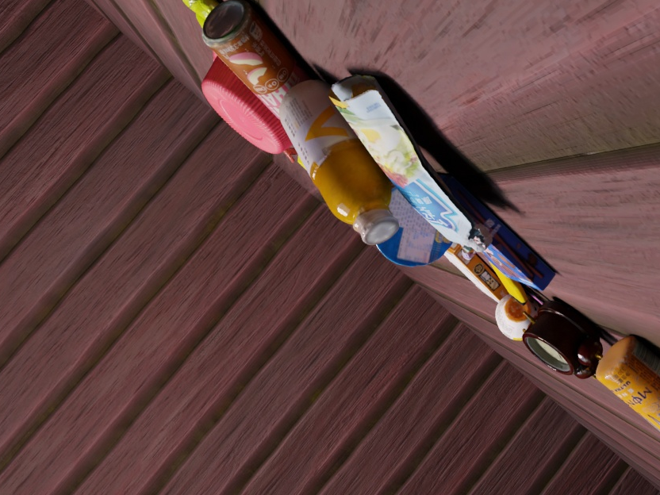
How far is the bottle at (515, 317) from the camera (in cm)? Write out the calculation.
Endpoints: (496, 306), (530, 324)
Real span ≈ 5.4 cm
Apparent span = √((530 − 496)² + (324 − 306)²) = 38 px
Focal length ≈ 730 px
Distance = focal length × real span / apparent span = 730 × 5.4 / 38 = 103.7 cm
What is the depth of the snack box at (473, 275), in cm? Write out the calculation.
Endpoints: (450, 246), (504, 296)
Real span ≈ 11.1 cm
Apparent span = √((504 − 450)² + (296 − 246)²) = 74 px
Distance = focal length × real span / apparent span = 730 × 11.1 / 74 = 109.5 cm
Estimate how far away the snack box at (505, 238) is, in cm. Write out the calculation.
Endpoints: (438, 173), (551, 281)
Real span ≈ 16.4 cm
Apparent span = √((551 − 438)² + (281 − 173)²) = 156 px
Distance = focal length × real span / apparent span = 730 × 16.4 / 156 = 76.7 cm
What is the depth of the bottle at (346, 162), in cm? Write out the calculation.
Endpoints: (291, 87), (389, 239)
Real span ≈ 17.9 cm
Apparent span = √((389 − 291)² + (239 − 87)²) = 181 px
Distance = focal length × real span / apparent span = 730 × 17.9 / 181 = 72.2 cm
